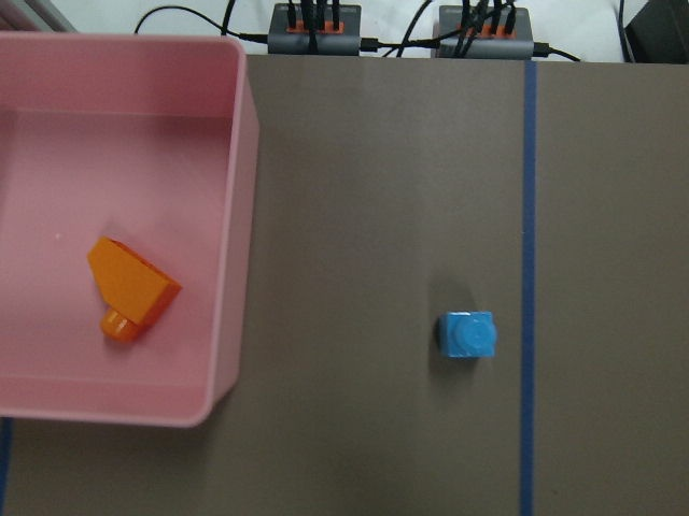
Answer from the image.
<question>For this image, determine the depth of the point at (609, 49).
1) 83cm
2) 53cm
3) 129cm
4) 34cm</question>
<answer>2)</answer>
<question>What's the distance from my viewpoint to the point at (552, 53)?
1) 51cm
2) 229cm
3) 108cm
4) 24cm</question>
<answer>1)</answer>
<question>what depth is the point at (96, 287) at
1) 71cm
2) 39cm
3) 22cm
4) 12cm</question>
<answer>2)</answer>
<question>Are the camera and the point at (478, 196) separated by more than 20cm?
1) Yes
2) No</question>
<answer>1)</answer>
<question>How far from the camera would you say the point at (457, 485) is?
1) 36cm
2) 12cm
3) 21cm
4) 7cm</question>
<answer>1)</answer>
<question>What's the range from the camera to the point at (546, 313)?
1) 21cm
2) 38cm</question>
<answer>2)</answer>
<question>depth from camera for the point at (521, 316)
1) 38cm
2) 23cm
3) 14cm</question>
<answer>1)</answer>
